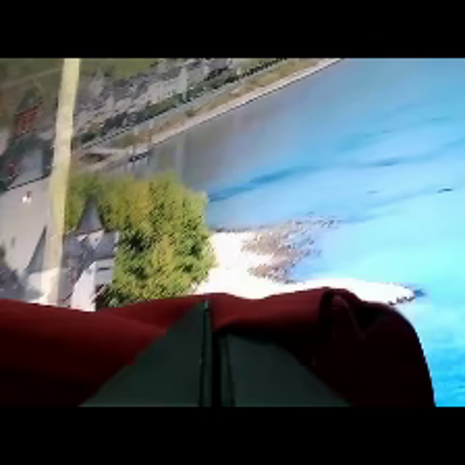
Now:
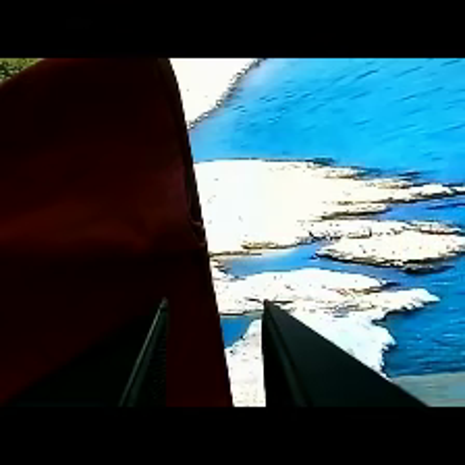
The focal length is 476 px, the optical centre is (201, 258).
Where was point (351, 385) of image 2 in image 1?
on the gripper
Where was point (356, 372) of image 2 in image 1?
on the gripper
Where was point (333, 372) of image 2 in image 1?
on the gripper
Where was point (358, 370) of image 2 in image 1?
on the gripper
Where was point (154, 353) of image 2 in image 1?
on the gripper
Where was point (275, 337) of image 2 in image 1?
on the gripper
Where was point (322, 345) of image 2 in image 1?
on the gripper
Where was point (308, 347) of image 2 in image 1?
on the gripper
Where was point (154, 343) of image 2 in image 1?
on the gripper
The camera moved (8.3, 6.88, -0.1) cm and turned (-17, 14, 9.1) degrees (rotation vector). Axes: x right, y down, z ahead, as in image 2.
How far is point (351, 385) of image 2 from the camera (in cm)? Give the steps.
Same point in image 1: it moves with the camera, so can't triangulate
Depth ≈ 10.6 cm
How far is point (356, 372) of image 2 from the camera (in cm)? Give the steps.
Same point in image 1: it moves with the camera, so can't triangulate
Depth ≈ 11.2 cm
